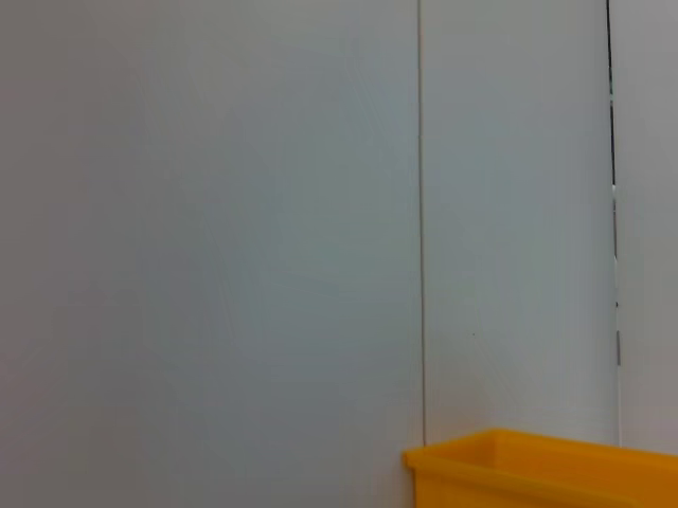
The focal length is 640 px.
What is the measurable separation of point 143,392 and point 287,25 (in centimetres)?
26.2

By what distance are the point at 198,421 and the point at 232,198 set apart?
0.139m

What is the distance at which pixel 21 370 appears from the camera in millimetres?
322

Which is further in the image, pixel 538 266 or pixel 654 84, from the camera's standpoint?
pixel 654 84

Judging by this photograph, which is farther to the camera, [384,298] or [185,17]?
[384,298]

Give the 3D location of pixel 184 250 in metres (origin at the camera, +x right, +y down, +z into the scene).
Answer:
(-0.088, -0.004, 0.387)

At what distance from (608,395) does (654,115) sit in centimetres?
34.0

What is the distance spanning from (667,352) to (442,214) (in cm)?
38.3

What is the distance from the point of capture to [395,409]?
0.512m

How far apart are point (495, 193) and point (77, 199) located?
16.03 inches

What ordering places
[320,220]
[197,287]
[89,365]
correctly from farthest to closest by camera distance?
1. [320,220]
2. [197,287]
3. [89,365]

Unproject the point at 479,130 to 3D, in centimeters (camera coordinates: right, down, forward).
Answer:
(13.9, -11.9, 61.1)

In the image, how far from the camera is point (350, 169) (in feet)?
1.597

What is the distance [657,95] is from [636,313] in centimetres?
26.3

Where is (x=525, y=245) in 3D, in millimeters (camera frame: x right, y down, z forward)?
(198, -12, 662)

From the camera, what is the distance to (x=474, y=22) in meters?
0.610

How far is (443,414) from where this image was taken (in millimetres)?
554

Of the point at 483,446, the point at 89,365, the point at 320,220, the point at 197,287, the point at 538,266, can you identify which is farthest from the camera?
the point at 538,266

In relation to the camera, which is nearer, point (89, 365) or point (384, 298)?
point (89, 365)

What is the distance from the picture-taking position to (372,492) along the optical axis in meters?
0.489

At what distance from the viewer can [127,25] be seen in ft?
1.210

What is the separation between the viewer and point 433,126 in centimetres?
56.2

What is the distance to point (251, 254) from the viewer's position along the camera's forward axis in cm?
42.0
